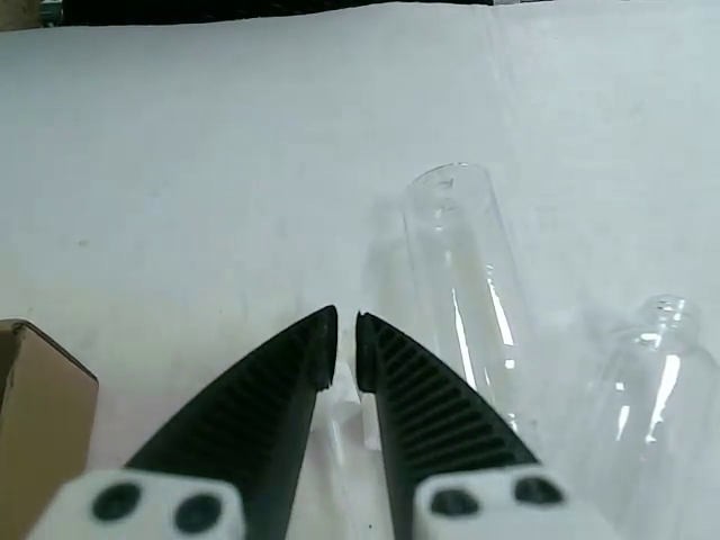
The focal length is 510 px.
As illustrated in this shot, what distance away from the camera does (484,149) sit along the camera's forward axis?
0.262 m

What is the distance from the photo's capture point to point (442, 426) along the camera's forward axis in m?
0.095

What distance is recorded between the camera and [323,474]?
180mm

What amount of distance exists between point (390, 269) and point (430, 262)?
1.8 cm

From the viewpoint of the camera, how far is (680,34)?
0.990 ft

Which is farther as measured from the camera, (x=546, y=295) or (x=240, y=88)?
(x=240, y=88)

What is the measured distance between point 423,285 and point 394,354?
10.1cm

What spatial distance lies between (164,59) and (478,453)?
1.053ft

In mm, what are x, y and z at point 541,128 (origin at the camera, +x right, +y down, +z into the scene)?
(98, -70, 267)

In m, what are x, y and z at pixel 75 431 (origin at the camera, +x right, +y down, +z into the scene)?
(-0.097, 0.059, 0.180)

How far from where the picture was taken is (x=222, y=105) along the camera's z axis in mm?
297

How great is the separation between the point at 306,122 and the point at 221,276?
4.14 inches

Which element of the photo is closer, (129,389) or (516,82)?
(129,389)

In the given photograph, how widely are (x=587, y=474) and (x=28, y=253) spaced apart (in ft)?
0.842

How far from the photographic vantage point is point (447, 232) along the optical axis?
235mm

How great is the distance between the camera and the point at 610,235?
227mm

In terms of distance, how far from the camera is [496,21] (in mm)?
322

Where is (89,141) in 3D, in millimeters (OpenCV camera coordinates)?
(-147, -69, 287)

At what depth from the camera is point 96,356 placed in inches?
8.35

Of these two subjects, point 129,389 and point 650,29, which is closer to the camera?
point 129,389

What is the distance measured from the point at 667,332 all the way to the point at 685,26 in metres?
0.214
